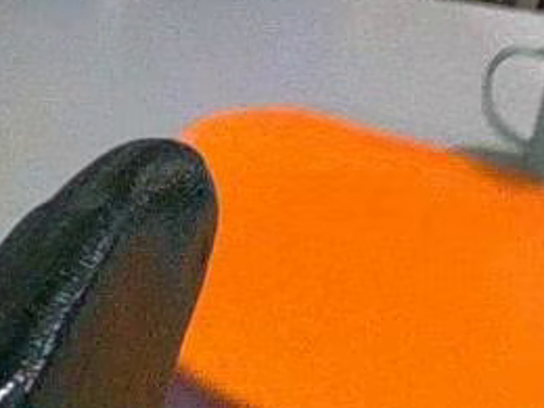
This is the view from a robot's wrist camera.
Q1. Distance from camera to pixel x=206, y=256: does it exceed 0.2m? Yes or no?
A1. no

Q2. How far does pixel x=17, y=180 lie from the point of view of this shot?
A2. Roughly 0.360m from the viewpoint.

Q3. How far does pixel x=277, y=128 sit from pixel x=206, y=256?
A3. 0.319m

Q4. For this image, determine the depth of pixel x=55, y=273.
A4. About 0.072m.

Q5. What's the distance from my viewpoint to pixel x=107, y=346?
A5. Roughly 0.075m.

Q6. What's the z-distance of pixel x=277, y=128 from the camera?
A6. I'd say 0.422m.

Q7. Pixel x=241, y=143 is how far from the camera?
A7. About 0.402m.

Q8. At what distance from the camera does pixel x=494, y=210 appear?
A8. It's roughly 0.391m from the lens.

